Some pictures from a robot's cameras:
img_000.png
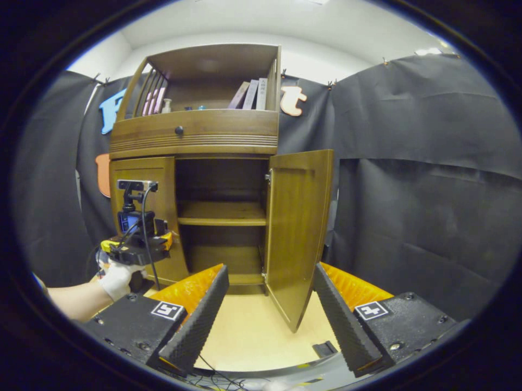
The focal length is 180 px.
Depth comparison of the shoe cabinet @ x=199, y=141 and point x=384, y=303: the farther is the shoe cabinet @ x=199, y=141.
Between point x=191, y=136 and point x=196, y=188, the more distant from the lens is point x=196, y=188.
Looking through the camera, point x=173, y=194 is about 47 cm away.
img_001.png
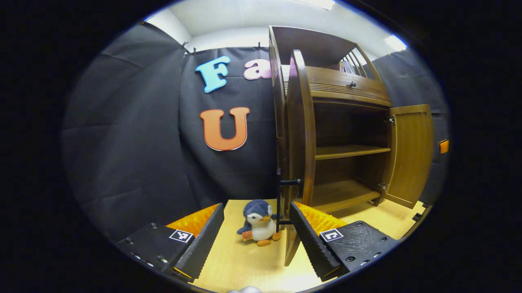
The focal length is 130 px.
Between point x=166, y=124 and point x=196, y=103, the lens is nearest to point x=166, y=124.
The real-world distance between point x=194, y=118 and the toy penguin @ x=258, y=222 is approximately 72 cm.
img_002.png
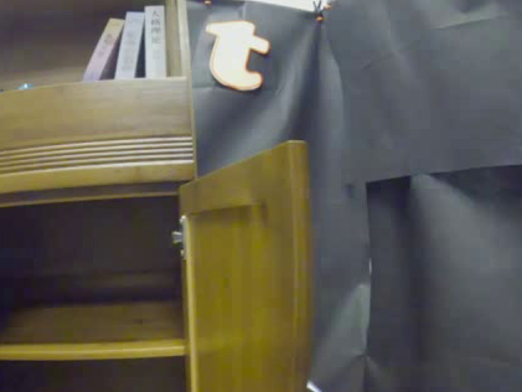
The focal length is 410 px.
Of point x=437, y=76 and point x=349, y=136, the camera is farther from point x=349, y=136.
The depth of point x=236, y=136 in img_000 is 45 cm.
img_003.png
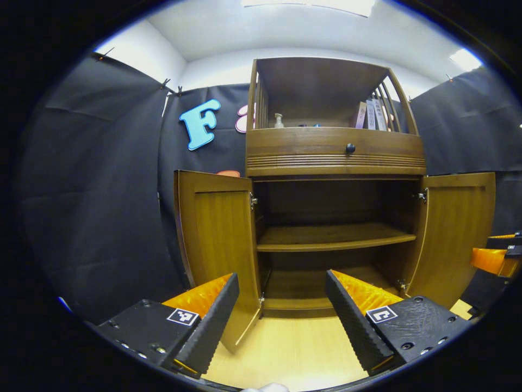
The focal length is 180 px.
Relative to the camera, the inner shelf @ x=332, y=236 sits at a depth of 49 cm.
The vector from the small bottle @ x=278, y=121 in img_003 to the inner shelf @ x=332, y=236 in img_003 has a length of 58 cm.
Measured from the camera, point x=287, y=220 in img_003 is 74 cm away.
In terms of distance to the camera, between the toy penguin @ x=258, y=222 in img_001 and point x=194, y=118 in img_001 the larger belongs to point x=194, y=118 in img_001.
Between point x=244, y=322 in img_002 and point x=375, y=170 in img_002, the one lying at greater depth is point x=375, y=170 in img_002.
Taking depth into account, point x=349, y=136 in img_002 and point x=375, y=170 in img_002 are 18 cm apart.
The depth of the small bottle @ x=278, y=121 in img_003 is 71 cm.
